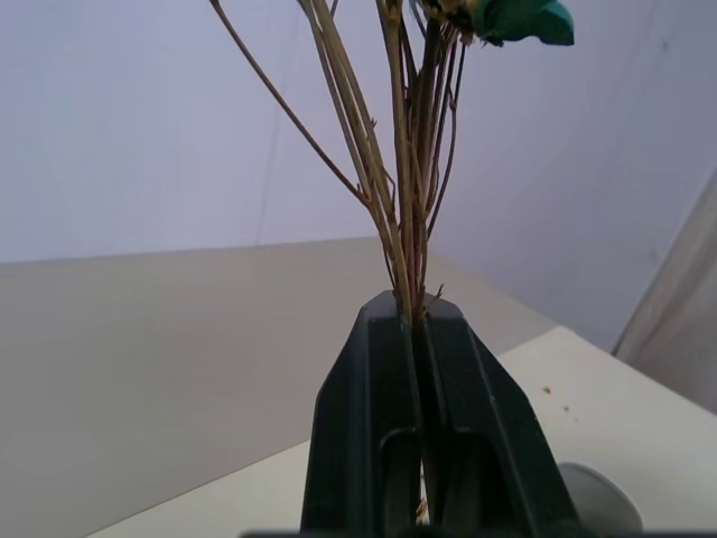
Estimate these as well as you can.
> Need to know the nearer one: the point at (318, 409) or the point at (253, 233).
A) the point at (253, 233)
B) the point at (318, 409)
B)
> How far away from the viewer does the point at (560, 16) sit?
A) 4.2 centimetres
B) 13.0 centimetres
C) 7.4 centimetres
C)
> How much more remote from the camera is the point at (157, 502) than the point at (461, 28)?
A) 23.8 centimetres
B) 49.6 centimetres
A)
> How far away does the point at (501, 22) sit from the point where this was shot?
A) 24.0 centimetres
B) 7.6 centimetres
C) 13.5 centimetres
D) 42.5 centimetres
B)
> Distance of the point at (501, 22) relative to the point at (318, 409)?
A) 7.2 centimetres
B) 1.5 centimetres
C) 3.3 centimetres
A)
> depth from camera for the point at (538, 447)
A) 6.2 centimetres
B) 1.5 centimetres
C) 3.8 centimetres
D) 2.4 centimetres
A)
